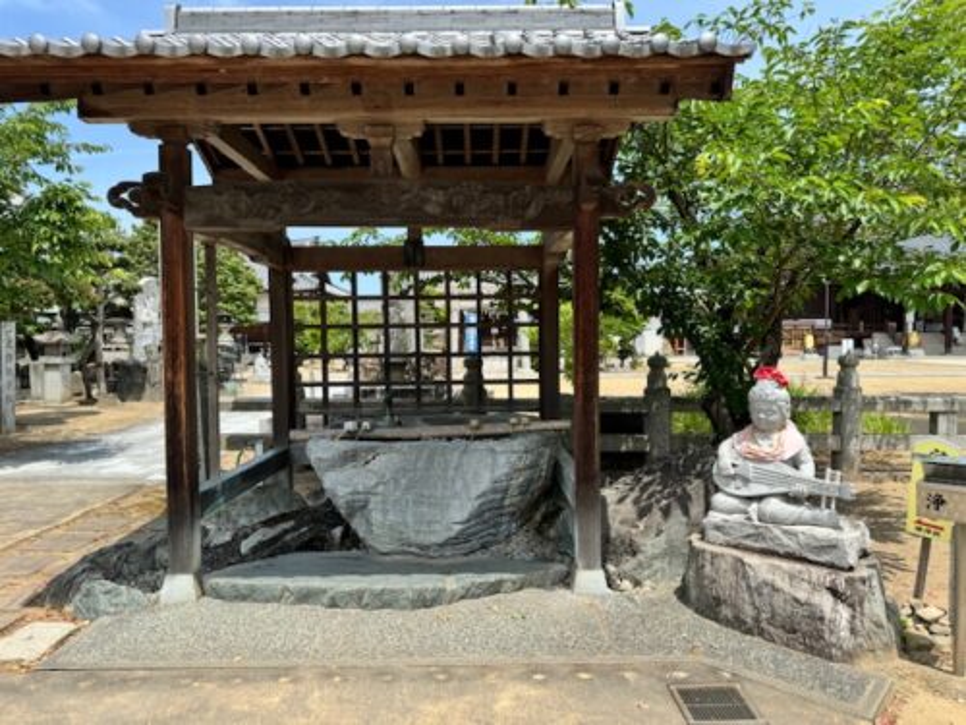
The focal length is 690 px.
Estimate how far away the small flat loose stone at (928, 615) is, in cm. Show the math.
Edge pixels: (915, 608), (943, 619)
Physical span ≈ 19.2 cm
Apparent span = √((943 - 915)² + (619 - 608)²) = 30 px
Depth = focal length × physical span / apparent span = 690 × 19.2 / 30 = 441.6 cm
